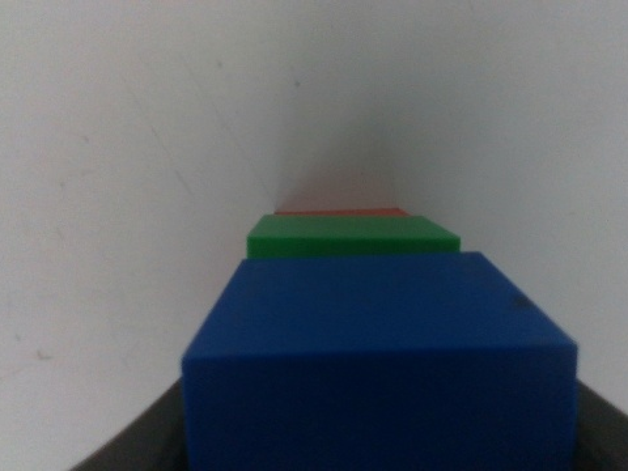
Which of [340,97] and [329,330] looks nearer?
[329,330]

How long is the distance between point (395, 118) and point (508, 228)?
63 mm

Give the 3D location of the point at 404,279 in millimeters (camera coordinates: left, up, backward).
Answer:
(-20, -9, -126)

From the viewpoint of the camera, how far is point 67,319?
0.782 ft

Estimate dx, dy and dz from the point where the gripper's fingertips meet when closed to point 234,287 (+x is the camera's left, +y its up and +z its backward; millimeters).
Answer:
(28, 20, -7)

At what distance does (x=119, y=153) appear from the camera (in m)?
0.229

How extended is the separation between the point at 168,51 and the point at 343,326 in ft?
0.527

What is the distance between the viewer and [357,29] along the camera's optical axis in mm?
222

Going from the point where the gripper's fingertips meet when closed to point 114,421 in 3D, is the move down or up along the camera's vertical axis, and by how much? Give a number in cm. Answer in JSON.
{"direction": "down", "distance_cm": 4.4}

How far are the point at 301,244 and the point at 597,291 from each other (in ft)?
0.447

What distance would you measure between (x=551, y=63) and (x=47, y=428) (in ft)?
0.803

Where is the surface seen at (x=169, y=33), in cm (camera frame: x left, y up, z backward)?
(5.3, 7.4, -22.2)

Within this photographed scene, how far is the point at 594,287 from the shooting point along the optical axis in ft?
0.773

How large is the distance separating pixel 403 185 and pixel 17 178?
14.6 cm

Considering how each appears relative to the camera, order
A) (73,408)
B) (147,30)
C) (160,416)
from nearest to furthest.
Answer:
(160,416) → (147,30) → (73,408)

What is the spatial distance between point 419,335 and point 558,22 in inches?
7.01

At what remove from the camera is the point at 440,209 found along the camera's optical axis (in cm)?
23.2

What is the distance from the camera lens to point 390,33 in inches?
8.75

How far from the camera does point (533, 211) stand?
0.759 feet

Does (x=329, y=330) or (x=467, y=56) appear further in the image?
(x=467, y=56)

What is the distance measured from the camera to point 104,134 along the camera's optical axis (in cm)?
22.8

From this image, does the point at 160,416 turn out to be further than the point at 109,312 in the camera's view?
No

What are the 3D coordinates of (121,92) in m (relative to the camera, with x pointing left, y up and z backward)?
(0.071, 0.053, -0.225)

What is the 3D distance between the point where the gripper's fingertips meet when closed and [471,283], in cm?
3.0

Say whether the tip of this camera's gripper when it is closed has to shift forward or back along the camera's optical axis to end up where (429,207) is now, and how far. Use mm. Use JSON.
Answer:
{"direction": "forward", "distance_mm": 114}

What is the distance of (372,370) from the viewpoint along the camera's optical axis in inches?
3.42

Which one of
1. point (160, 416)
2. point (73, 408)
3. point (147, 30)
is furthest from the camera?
point (73, 408)
